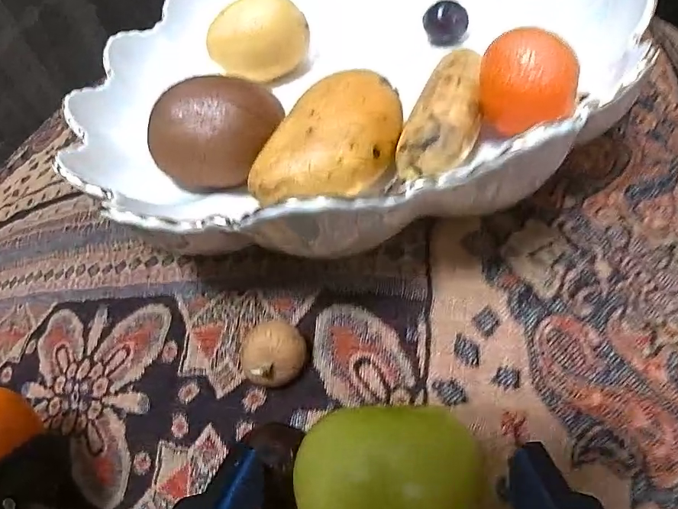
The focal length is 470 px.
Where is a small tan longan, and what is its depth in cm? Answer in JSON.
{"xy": [272, 353], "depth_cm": 14.9}
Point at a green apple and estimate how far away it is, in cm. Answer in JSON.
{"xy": [390, 491], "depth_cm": 9.9}
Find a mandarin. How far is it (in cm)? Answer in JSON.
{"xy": [529, 80], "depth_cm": 15.0}
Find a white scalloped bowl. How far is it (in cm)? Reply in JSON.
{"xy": [348, 224], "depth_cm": 12.0}
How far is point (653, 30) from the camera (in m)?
0.231
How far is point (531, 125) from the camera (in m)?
0.161
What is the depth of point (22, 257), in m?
0.232
